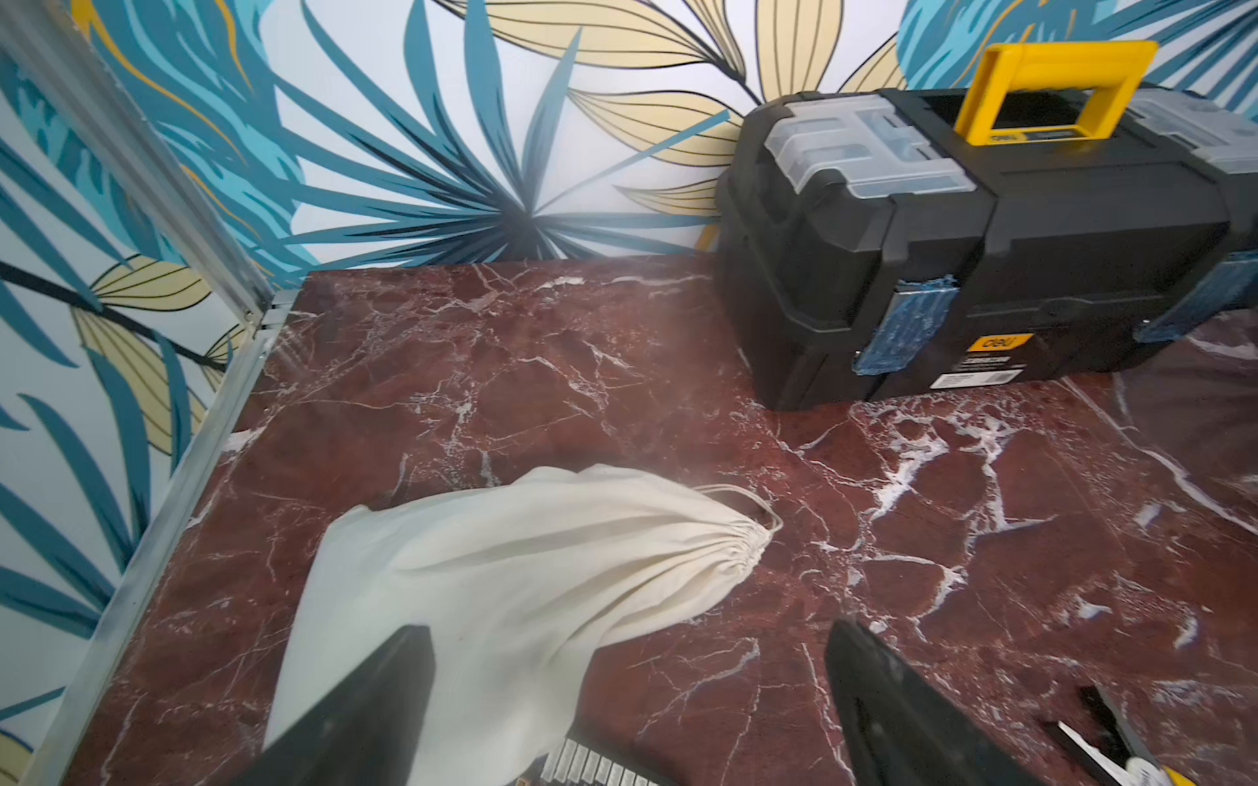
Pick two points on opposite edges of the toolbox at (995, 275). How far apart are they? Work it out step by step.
Real span: about 23.9 cm
Opposite edges: (973, 85), (1008, 382)
Span in pixels = sqrt((1008 - 973)^2 + (382 - 85)^2) = 299 px
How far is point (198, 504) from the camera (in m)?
0.337
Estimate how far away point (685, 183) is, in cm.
47.5
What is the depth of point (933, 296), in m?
0.292
